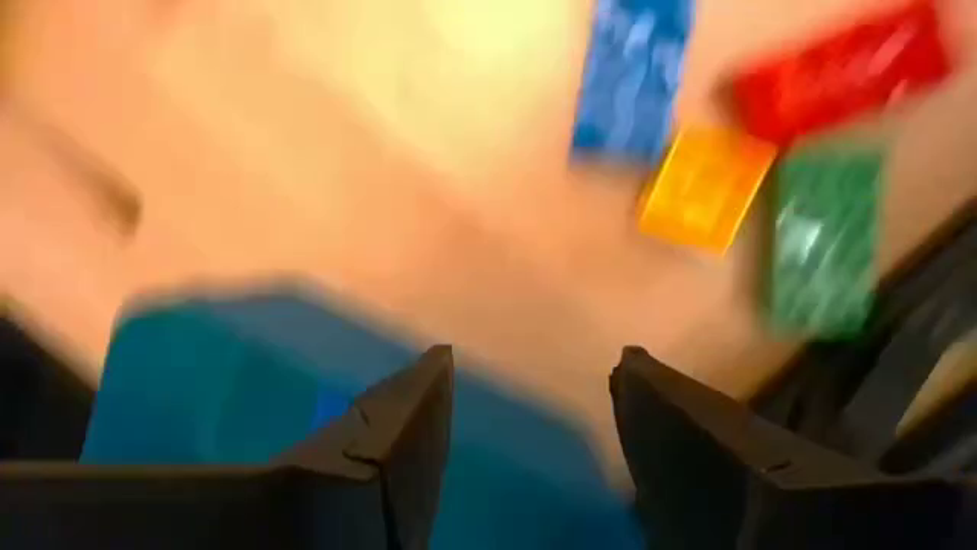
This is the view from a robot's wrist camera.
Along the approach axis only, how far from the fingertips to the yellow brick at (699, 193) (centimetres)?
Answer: Around 7.1 cm forward.
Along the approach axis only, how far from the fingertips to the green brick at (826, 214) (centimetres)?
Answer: Around 6.8 cm forward.
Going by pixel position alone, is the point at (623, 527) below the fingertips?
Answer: Yes.
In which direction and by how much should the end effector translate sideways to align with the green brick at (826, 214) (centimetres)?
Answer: Best guess: 10.4 cm right.
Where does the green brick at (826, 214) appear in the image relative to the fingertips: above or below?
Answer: The green brick at (826, 214) appears above the fingertips in the image.
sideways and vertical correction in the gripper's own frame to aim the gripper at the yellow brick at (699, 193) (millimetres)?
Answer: Go 61 mm right and 24 mm up.
